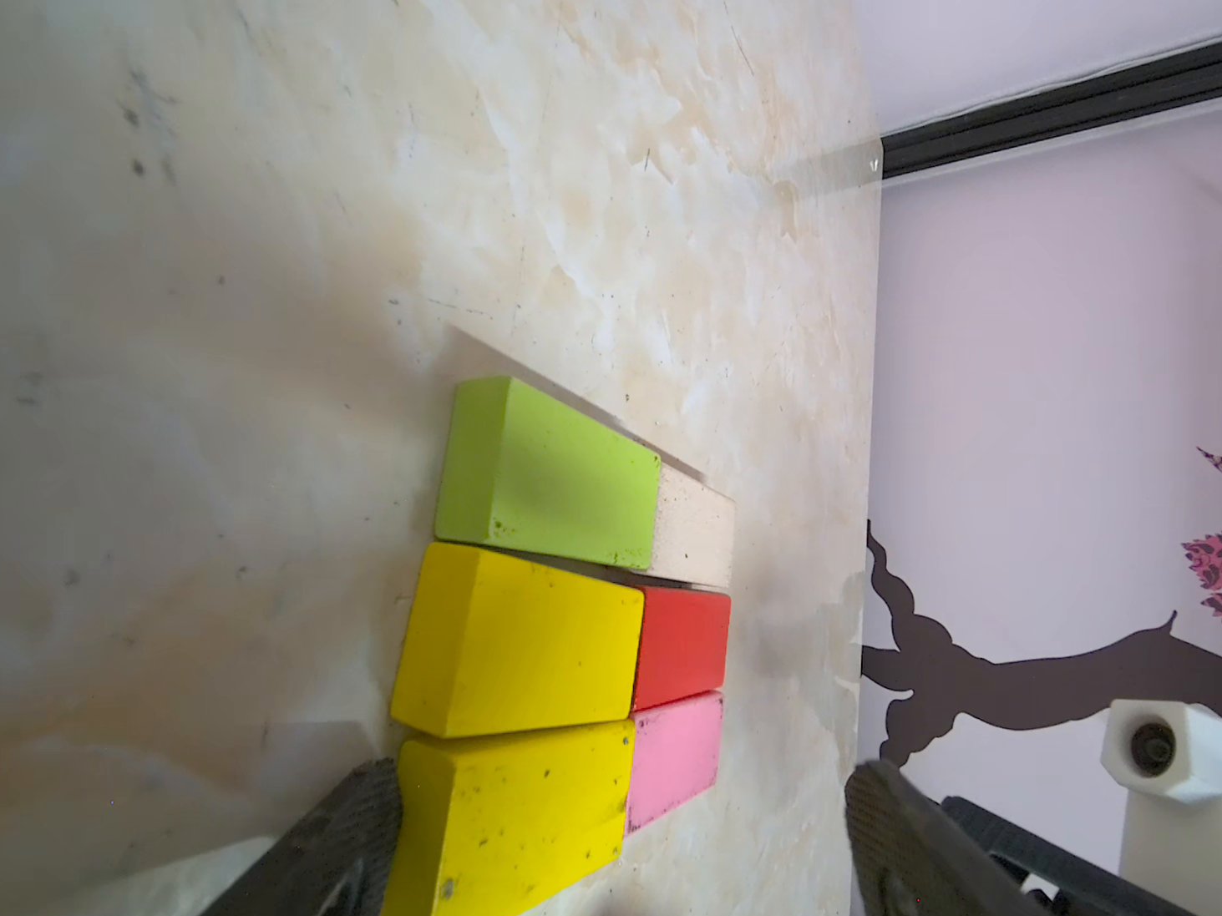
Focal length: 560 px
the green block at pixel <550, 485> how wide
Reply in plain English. That'd be about 2.8 centimeters.
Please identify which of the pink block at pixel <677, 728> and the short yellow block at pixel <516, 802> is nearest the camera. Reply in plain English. The short yellow block sits closer.
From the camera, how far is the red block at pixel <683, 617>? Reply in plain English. It's 16.1 centimeters away.
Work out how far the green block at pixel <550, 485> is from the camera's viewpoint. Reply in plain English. Roughly 10.9 centimeters from the viewpoint.
